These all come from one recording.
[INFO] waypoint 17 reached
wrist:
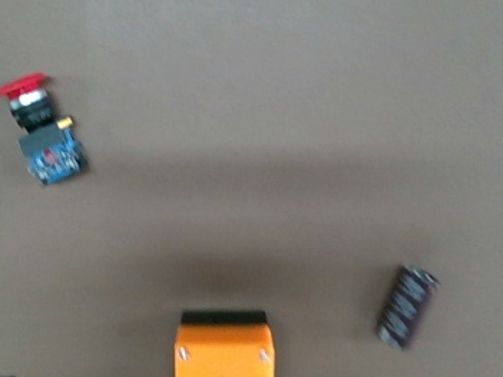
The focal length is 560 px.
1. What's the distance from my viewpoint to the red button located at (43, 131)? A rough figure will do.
about 40 cm
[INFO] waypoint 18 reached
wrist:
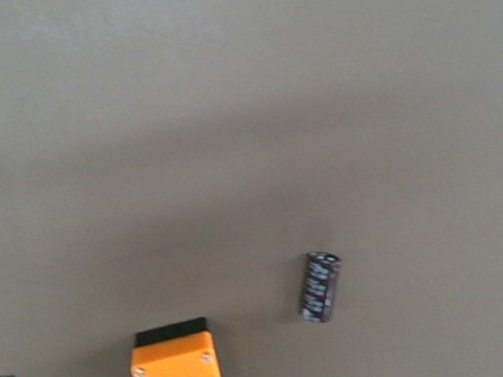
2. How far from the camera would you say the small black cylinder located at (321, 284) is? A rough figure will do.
about 53 cm
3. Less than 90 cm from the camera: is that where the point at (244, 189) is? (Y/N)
Y
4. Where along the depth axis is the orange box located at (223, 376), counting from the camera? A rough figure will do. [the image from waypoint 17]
about 41 cm
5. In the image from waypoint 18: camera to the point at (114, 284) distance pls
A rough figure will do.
about 52 cm
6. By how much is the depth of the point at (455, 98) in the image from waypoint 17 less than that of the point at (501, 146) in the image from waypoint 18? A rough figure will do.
12 cm
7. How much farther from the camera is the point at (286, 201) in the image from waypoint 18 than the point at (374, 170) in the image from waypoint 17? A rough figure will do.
8 cm
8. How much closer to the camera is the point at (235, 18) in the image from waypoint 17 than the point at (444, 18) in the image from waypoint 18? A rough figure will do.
10 cm
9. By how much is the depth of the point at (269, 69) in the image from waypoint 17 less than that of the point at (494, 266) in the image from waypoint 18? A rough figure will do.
16 cm
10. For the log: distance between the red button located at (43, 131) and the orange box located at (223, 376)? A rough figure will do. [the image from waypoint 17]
about 22 cm
